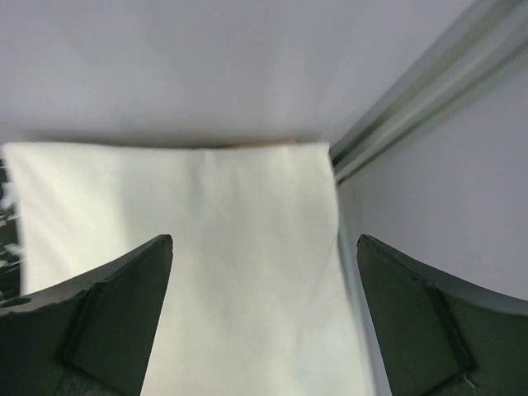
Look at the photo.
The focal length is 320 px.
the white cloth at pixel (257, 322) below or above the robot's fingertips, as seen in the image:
below
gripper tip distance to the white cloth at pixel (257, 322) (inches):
5
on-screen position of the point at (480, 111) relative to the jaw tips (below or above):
above
